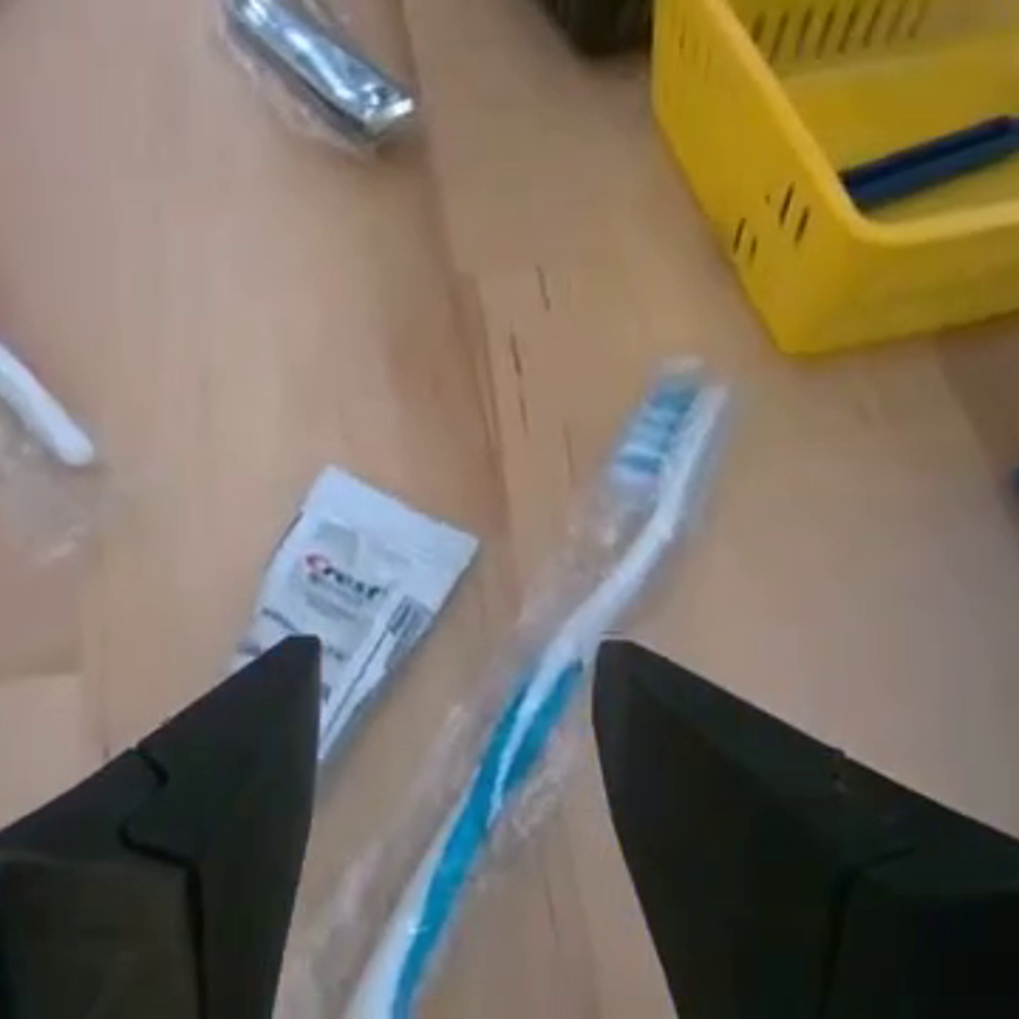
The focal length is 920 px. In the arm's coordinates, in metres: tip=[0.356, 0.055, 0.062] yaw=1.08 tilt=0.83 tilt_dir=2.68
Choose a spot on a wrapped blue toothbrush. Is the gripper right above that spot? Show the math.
Wrapped blue toothbrush: at (544, 694)
Spot straight below the gripper: (455, 792)
Gap right in the image ~ 0.018 m
Gap up in the image ~ 0.019 m
Image right, in the arm's axes = (cos(yaw), sin(yaw)) = (cos(1.08), sin(1.08)) = (0.471, 0.882)
Image up, in the arm's axes = (-sin(yaw), cos(yaw)) = (-0.882, 0.471)
Move = gap right * image right + gap up * image up = 0.018 * (0.471, 0.882) + 0.019 * (-0.882, 0.471) = (-0.008, 0.025) m
Goal = tip + move = (0.356, 0.055) + (-0.008, 0.025) = (0.348, 0.080) m
Distance to move = sqrt((-0.008)**2 + 0.025**2) = 0.026 m
Lined up (within 0.02 m)? 0.026 >= 0.02, so no
